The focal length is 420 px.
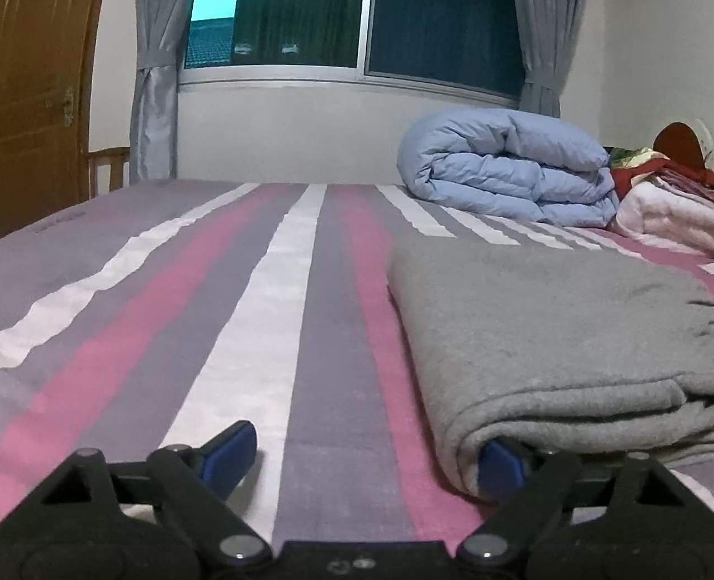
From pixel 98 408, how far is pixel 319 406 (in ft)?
0.39

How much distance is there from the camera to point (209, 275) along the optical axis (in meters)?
0.40

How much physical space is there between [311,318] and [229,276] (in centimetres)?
13.2

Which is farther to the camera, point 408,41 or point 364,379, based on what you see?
point 408,41

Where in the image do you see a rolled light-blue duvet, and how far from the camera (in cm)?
(509, 170), 95.7 cm

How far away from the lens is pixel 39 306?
301 millimetres

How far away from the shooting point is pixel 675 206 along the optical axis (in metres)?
0.89

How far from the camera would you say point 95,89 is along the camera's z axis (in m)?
1.45

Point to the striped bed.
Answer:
[242,309]

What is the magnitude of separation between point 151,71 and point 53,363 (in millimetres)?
1716

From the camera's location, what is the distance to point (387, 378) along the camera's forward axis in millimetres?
229

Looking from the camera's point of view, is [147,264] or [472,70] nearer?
[147,264]

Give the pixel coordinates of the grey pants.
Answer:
(559, 336)

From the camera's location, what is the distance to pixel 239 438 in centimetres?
12.8

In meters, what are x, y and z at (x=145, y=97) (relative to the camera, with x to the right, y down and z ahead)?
(-0.891, -0.841, 1.474)

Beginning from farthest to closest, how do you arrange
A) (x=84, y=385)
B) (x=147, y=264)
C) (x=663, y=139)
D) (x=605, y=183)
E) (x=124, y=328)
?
(x=663, y=139) → (x=605, y=183) → (x=147, y=264) → (x=124, y=328) → (x=84, y=385)

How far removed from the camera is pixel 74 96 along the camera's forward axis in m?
1.42

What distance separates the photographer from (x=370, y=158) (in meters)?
1.79

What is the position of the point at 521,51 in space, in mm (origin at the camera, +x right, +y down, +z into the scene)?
(805, -1223, 1731)

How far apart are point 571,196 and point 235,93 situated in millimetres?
1400

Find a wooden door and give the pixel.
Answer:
[36, 92]
